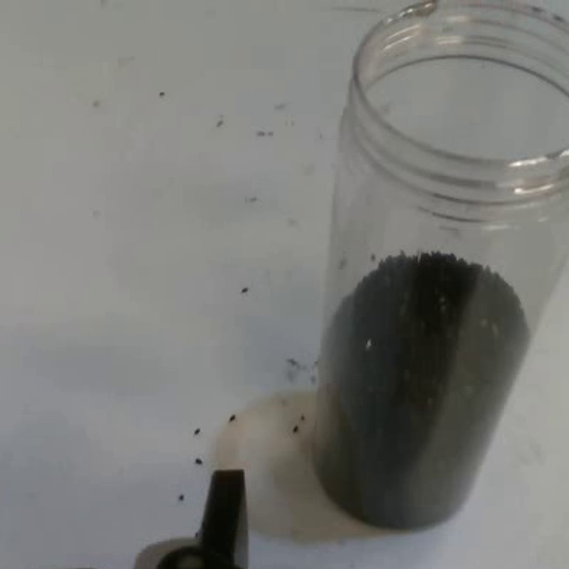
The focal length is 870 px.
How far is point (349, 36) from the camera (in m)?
0.525
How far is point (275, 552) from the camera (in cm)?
32.9
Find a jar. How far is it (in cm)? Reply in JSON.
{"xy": [480, 118], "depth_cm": 23.5}
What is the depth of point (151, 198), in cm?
44.4
